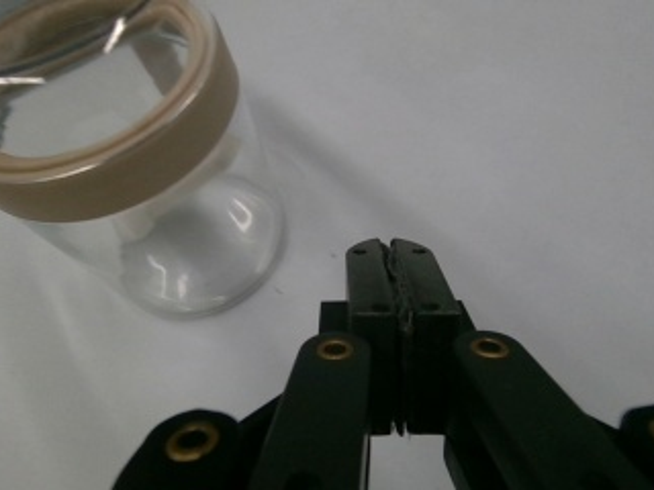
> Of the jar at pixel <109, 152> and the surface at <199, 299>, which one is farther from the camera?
The surface at <199, 299>
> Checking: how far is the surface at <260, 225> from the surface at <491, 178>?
About 10.6 cm
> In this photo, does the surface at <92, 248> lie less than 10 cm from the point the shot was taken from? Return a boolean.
False
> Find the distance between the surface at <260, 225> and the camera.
About 19.7 cm
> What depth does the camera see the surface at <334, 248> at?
About 19.0 cm
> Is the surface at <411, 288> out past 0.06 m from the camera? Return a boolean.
True
